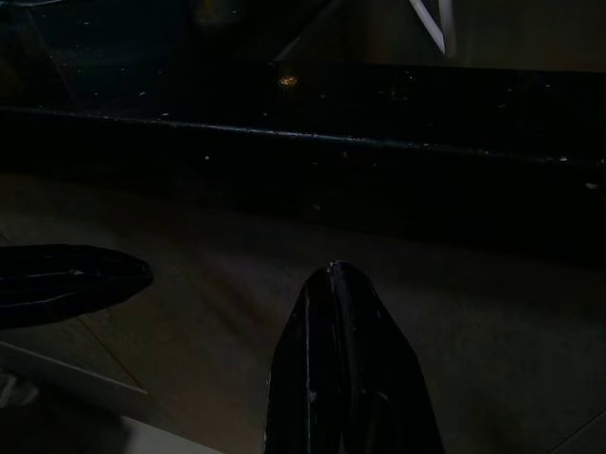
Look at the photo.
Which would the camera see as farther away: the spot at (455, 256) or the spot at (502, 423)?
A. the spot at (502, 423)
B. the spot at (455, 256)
A.
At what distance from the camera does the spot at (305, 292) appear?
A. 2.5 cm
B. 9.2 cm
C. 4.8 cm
B.
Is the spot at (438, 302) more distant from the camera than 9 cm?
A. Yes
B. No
A.
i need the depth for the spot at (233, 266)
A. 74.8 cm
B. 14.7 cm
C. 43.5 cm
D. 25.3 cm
D.
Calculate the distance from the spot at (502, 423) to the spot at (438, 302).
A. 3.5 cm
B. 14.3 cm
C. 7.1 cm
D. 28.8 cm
B.
